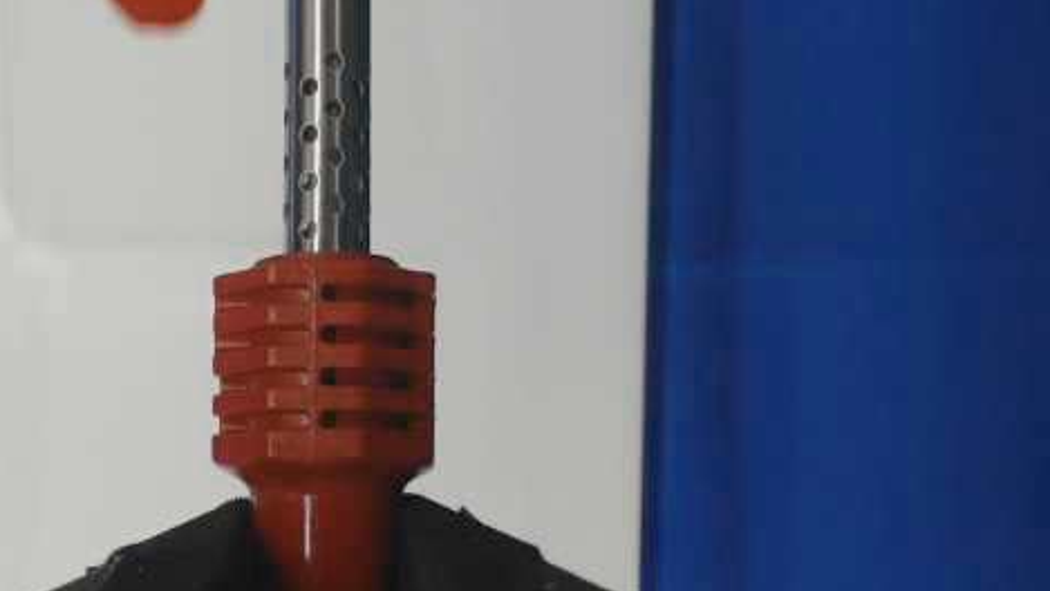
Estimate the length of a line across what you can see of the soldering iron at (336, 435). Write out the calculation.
True span ~ 2.3 cm
Endpoints: (213, 435), (430, 435)
Apparent span = 430 - 213 = 217 px
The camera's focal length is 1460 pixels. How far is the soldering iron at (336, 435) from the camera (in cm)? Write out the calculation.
Depth = focal length * true span / apparent span = 1460 * 2.3 / 217 = 15.5 cm
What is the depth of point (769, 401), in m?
0.338
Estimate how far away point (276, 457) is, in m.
0.149
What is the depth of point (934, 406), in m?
0.346
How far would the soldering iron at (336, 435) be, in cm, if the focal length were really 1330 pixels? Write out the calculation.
Depth = focal length * true span / apparent span = 1330 * 2.3 / 217 = 14.1 cm
